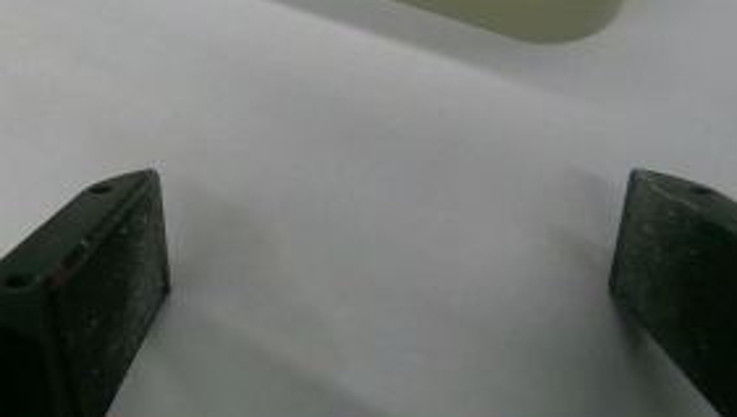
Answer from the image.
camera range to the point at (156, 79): 120 millimetres
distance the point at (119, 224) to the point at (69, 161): 47 millimetres
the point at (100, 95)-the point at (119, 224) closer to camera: the point at (119, 224)
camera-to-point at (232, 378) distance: 96 millimetres
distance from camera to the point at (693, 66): 125 millimetres
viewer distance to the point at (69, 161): 111 millimetres
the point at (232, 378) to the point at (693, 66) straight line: 115 millimetres
